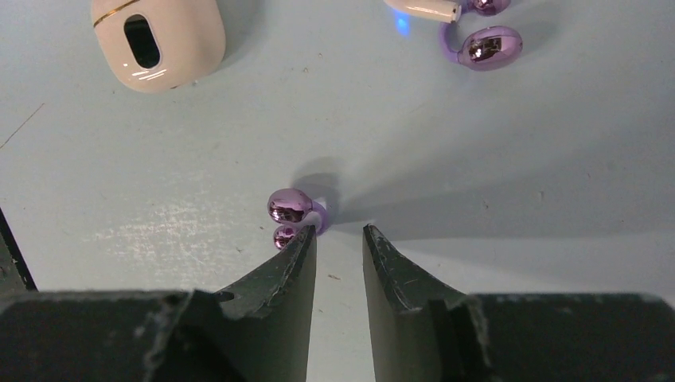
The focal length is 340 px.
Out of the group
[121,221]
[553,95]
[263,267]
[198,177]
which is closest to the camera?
[263,267]

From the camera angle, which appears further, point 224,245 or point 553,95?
point 224,245

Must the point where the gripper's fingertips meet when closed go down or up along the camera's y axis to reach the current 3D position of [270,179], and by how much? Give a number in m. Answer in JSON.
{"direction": "up", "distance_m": 0.023}

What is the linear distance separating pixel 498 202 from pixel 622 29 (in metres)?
0.067

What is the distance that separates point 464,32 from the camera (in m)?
0.118

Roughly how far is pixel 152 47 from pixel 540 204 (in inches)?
6.27

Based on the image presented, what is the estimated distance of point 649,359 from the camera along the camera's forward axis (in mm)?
31

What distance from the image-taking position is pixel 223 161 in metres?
0.162

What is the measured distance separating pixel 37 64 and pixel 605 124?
259mm

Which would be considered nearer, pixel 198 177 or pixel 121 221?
pixel 198 177

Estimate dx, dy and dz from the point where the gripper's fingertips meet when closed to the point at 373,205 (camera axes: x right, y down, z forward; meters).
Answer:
(0.015, -0.011, -0.002)

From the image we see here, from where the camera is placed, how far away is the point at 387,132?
0.137m

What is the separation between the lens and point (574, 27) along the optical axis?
0.110 metres

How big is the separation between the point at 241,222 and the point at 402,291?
0.113 metres

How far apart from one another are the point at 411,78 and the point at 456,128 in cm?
2.6

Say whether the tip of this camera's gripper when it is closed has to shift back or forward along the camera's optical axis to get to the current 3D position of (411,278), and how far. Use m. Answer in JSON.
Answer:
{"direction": "back", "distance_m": 0.062}

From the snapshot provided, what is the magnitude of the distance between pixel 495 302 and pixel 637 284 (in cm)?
13.6

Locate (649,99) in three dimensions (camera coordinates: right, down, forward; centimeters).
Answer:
(10.1, -3.0, 11.0)

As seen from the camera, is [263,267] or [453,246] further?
[453,246]

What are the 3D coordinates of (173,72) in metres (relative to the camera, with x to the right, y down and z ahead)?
(-0.065, -0.047, 0.133)

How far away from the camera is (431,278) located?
8.8cm

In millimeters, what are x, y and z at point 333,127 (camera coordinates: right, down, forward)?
(-3, -27, 143)

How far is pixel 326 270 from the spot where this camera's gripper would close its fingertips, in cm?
2.6

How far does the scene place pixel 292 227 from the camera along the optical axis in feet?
0.496

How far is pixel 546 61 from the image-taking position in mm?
115

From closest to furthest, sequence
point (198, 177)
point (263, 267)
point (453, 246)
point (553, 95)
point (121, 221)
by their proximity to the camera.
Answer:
point (263, 267) < point (553, 95) < point (453, 246) < point (198, 177) < point (121, 221)

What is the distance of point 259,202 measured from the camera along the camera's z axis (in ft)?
0.536
